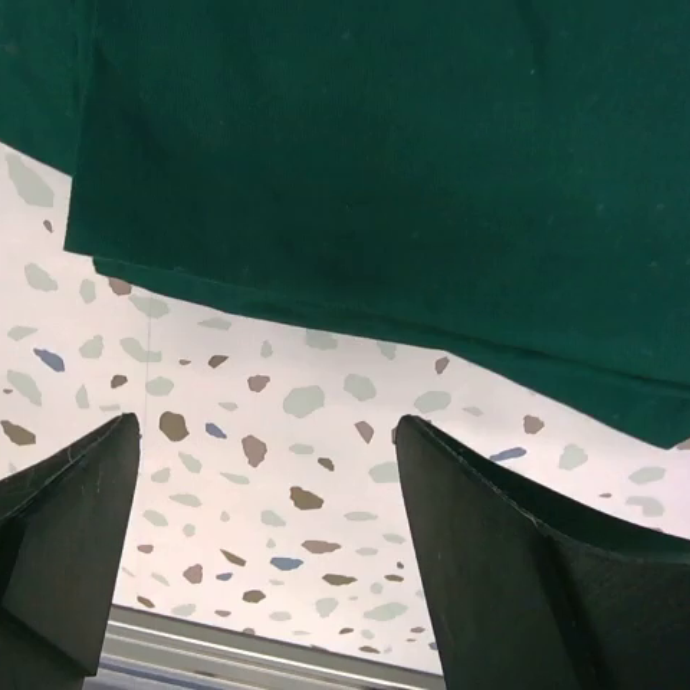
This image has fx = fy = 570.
Which way is the rail located at (233,649) from the gripper, left or right?
left
Q: how far are the fingertips from the cloth located at (404,173) in inches? A rough figure will do. Digits only.
3
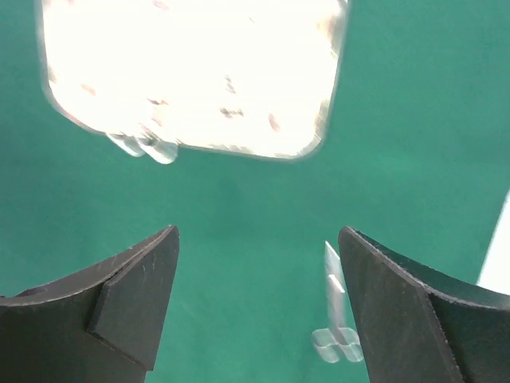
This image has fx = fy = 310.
Which way is the lone scissors from the gripper, left or right?
right
Q: how far are the fingertips from the tray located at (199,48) in inches? A rough figure will do. Digits only.
8
